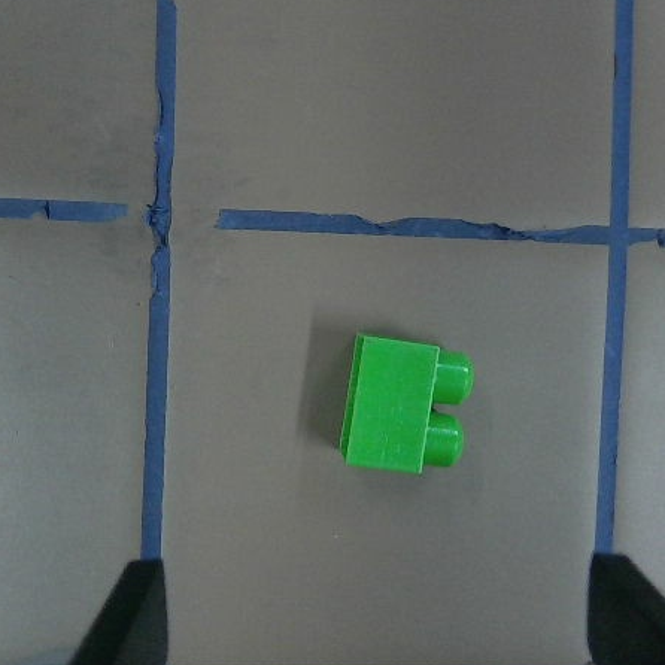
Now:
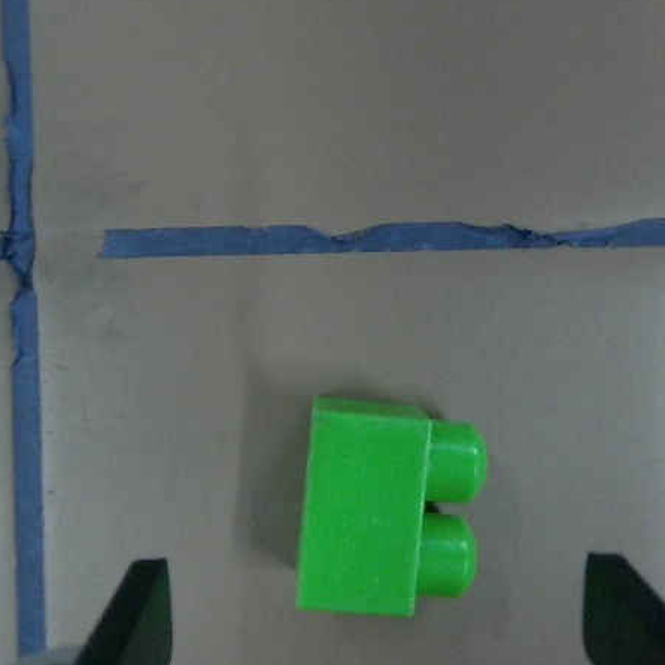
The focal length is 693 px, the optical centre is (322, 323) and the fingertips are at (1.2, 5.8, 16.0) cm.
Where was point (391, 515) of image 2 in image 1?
[409, 406]
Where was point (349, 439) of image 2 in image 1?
[383, 355]
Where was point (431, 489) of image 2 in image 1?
[436, 392]
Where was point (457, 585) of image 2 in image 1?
[449, 458]
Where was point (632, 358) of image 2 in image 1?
[573, 319]
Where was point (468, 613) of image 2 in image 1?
[454, 484]
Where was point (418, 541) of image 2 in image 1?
[426, 425]
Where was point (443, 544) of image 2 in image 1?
[442, 431]
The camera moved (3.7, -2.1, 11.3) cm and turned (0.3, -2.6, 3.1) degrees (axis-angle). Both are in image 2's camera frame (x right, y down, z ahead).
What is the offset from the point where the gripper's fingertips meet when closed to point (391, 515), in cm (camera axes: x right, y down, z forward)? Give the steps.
Match in image 1: (409, 406)
Lens distortion: small
Corrected for the turn = (409, 406) rotated by (-0.3, 2.6, -3.1) degrees = (446, 405)
Disparity in y = 405 − 515 = -110 px
Pixels from centre = 405 − 323 = 82 px
Depth = (focal length × move down − pixels from centre × move ahead) ÷ disparity = (693 × (-2.1) − 82 × 11.3) ÷ (-110) = (-1455.3 − 926.6) ÷ (-110) = -2381.9 ÷ (-110) = 21.7 cm
Right of the camera = (x − centre x) × depth ÷ focal length = (391 − 322) × 21.7 ÷ 693 = 2.2 cm
Down from the camera = (y − centre y) × depth ÷ focal length = (515 − 323) × 21.7 ÷ 693 = 6.0 cm
Offset = (right, down, depth) − fingertips = (2.2, 6.0, 21.7) − (1.2, 5.8, 16.0) = (1.0, 0.2, 5.7) cm
Would closing now pinch that exact spot? no
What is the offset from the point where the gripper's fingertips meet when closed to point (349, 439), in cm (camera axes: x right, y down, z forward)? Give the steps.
Match in image 1: (383, 355)
Lens distortion: small
Corrected for the turn = (383, 355) rotated by (-0.3, 2.6, -3.1) degrees = (417, 355)
Disparity in y = 355 − 439 = -84 px
Pixels from centre = 355 − 323 = 32 px
Depth = (focal length × move down − pixels from centre × move ahead) ÷ disparity = (693 × (-2.1) − 32 × 11.3) ÷ (-84) = (-1455.3 − 361.6) ÷ (-84) = -1816.9 ÷ (-84) = 21.6 cm
Right of the camera = (x − centre x) × depth ÷ focal length = (349 − 322) × 21.6 ÷ 693 = 0.8 cm
Down from the camera = (y − centre y) × depth ÷ focal length = (439 − 323) × 21.6 ÷ 693 = 3.6 cm
Offset = (right, down, depth) − fingertips = (0.8, 3.6, 21.6) − (1.2, 5.8, 16.0) = (-0.4, -2.2, 5.6) cm
Would closing now pinch that exact spot? no
